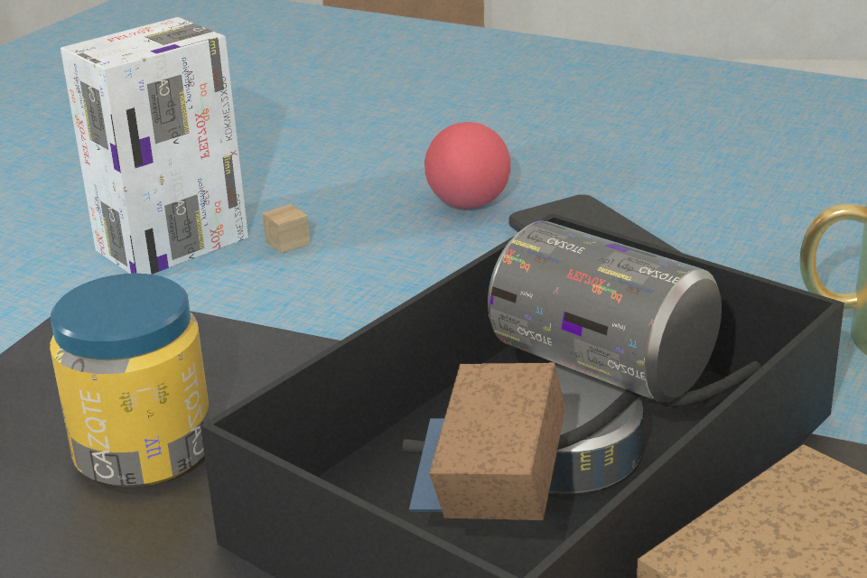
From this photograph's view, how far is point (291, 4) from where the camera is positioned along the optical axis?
1560 mm

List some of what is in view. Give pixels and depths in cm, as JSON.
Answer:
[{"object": "box", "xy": [157, 144], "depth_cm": 95.6}, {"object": "block", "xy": [286, 228], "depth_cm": 100.6}]

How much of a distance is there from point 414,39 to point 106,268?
21.45 inches

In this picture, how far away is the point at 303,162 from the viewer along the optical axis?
3.811 ft

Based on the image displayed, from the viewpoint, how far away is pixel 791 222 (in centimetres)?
102.6

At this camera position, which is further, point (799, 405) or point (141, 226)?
point (141, 226)

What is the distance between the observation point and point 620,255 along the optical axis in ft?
2.408

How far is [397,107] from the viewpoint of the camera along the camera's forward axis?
4.148 ft

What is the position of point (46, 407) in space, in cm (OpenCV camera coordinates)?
(-23.7, 7.3, 84.1)

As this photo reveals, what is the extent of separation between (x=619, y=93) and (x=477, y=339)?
49.8 centimetres

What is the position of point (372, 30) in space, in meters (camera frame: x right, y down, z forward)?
(-0.065, -0.276, 1.468)

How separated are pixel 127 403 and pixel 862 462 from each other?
403mm

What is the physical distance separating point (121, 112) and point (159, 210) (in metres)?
0.081

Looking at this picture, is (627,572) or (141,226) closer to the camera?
(627,572)

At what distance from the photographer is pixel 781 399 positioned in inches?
28.95

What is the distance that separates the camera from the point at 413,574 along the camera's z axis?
2.021ft

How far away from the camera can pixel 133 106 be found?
3.060ft

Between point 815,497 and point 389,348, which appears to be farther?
point 389,348
